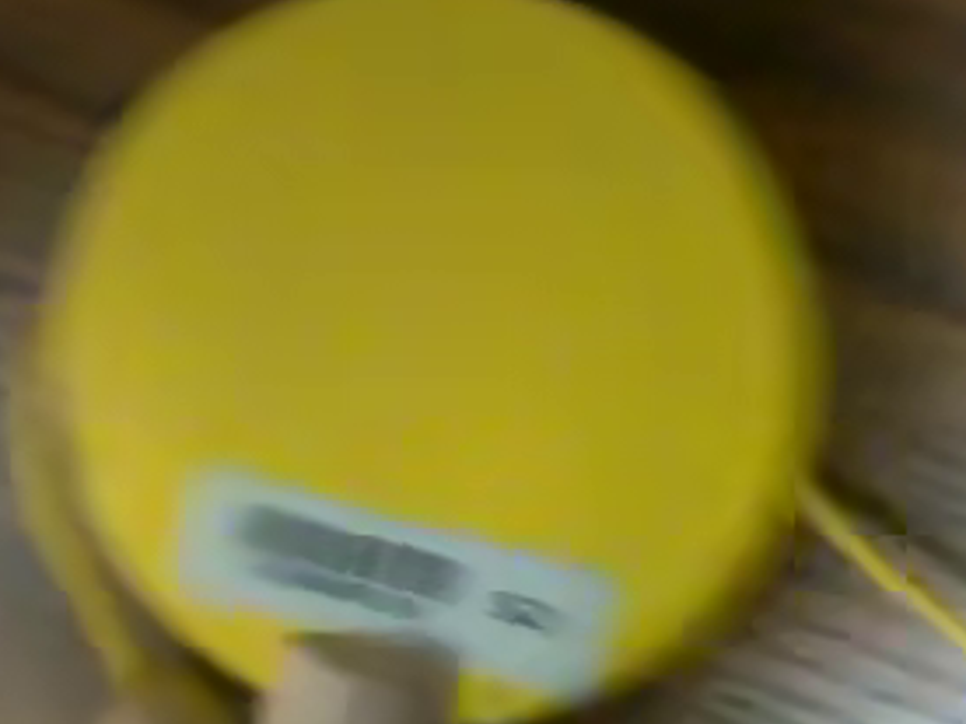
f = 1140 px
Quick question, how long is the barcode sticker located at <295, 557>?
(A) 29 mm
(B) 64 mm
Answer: A
